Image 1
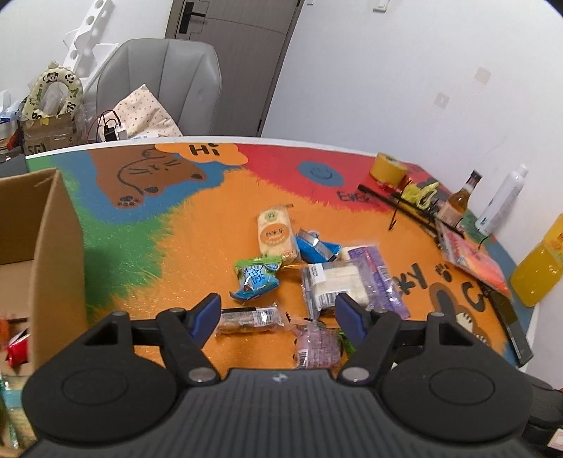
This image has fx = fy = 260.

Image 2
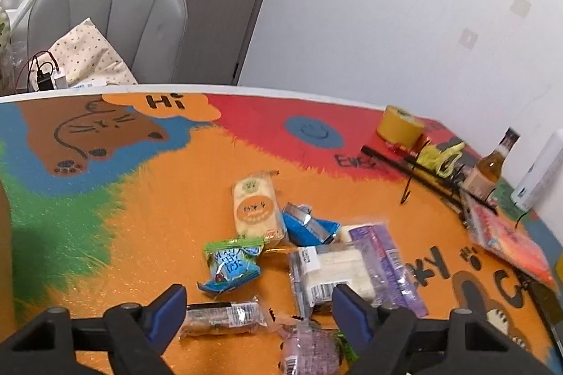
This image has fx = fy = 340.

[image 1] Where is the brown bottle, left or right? right
